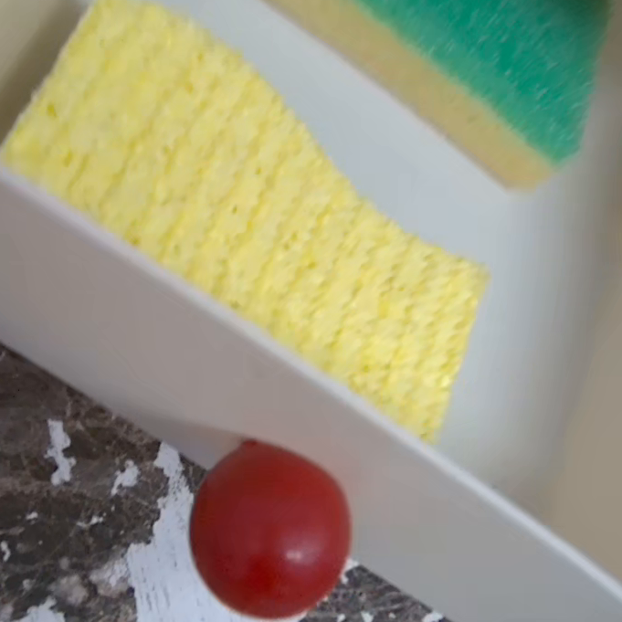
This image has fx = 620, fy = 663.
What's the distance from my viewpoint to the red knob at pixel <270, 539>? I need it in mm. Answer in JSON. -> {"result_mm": 105}
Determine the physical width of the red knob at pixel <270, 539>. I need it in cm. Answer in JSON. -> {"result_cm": 2.9}
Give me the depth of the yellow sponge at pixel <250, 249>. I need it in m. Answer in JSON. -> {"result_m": 0.135}
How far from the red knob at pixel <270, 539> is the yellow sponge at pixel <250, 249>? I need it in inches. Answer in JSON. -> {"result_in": 2.4}
